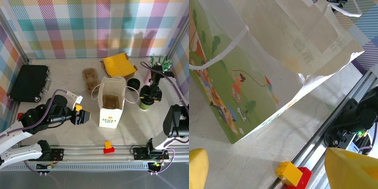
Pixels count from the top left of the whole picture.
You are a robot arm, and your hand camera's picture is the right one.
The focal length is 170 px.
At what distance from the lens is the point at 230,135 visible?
1.079 feet

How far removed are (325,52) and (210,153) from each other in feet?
0.903

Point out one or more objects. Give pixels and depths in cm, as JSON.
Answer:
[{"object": "bag", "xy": [258, 55], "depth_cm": 15.4}]

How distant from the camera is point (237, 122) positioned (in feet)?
0.906

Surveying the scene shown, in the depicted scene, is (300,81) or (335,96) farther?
(335,96)

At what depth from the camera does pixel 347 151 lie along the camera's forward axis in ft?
0.292

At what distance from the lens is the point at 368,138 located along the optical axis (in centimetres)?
54.3

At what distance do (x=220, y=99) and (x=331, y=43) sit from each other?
0.199m

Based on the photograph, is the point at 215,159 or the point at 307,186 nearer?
the point at 215,159

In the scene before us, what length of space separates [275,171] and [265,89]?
249mm

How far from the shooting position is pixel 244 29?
0.503ft

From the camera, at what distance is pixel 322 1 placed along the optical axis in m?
0.224

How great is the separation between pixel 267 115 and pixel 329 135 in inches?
12.17

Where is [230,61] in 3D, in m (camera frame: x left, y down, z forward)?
(0.065, -0.041, 0.200)

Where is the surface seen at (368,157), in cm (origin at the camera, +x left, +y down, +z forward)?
(-3.9, 2.9, 8.1)

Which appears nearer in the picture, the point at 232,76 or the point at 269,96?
the point at 269,96

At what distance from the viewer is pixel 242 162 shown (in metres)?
0.335

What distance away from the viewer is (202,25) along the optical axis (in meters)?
0.209
